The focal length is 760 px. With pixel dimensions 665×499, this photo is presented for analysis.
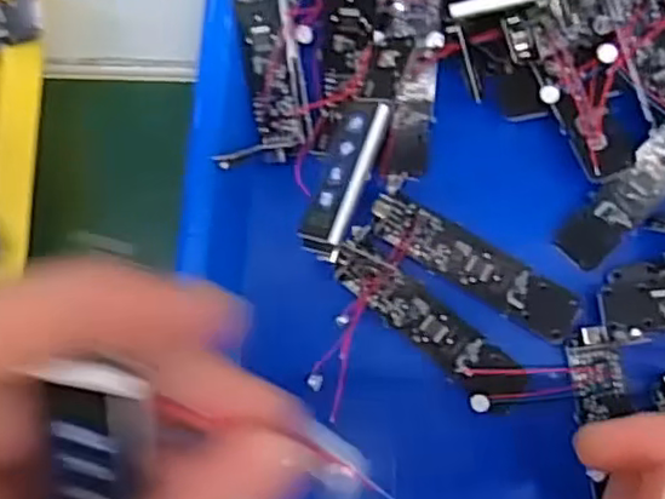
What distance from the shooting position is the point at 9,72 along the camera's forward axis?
0.265m

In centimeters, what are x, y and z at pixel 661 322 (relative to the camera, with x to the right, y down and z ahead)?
(11.5, 2.5, 26.2)

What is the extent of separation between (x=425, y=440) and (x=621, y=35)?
0.158 metres

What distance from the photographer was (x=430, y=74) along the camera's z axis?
277mm

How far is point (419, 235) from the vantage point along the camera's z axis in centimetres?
27.4

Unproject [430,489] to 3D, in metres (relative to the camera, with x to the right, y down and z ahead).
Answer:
(0.035, 0.085, 0.267)

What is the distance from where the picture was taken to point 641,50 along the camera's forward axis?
26.4 centimetres

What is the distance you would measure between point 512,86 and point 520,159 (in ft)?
0.088

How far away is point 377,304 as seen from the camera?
27.1 cm

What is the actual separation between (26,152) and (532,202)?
0.181 meters

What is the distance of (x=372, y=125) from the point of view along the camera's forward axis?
24.6 cm

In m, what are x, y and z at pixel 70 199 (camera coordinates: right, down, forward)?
(-0.113, -0.022, 0.330)

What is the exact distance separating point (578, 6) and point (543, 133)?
46 millimetres

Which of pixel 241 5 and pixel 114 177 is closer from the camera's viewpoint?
pixel 241 5

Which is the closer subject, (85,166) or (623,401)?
(623,401)

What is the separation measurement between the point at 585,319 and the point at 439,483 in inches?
3.06

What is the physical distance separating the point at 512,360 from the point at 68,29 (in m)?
0.210

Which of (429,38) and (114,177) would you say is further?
(114,177)

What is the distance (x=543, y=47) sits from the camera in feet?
0.855

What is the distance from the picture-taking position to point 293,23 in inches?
10.82

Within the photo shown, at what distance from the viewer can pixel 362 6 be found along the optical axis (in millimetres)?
260
